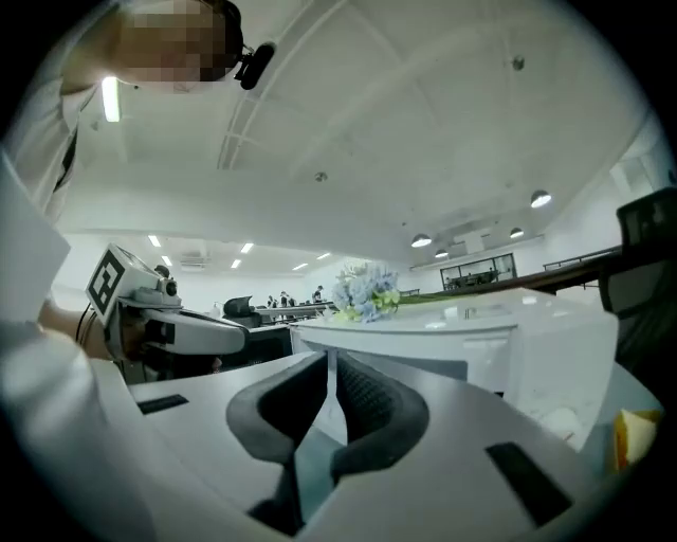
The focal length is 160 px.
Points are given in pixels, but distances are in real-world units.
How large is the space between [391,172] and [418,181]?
784mm

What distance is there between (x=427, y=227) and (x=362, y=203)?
109.89 inches

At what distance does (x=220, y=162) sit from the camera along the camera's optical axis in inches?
76.26

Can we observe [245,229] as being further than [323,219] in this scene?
No

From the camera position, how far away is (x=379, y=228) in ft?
16.10

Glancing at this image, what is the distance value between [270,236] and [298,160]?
58.29 inches

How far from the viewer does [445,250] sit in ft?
19.65

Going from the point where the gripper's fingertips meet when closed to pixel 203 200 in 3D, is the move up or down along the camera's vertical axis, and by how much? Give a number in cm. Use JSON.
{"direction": "up", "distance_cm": 114.7}

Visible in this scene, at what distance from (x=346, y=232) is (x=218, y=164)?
10.043 feet

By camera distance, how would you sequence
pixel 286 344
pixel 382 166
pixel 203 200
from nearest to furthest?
pixel 286 344 < pixel 203 200 < pixel 382 166

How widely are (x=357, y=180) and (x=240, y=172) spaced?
7.622 ft

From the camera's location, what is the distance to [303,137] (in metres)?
2.07

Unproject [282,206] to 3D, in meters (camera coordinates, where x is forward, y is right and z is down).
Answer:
(2.849, -1.030, -1.235)

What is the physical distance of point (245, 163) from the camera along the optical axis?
226.7 centimetres

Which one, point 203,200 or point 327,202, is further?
point 327,202

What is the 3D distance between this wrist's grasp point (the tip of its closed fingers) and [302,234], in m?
3.22

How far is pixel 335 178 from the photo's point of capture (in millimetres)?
3079

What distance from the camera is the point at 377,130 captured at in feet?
6.89

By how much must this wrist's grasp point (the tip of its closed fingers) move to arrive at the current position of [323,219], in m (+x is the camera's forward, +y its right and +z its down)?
(3.389, -0.303, -1.223)

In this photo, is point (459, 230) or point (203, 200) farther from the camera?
point (459, 230)

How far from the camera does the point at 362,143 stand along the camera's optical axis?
2338 mm

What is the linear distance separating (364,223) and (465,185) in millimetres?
2974

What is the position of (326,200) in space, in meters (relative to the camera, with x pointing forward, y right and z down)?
(3.518, -0.246, -1.644)

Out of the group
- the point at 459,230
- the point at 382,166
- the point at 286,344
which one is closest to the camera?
the point at 286,344

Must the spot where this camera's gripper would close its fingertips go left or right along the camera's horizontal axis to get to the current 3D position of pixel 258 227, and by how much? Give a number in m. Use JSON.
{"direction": "left", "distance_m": 1.344}

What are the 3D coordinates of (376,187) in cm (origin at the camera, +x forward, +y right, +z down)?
(345.9, 92.0, -197.0)

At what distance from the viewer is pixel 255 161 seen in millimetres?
2301
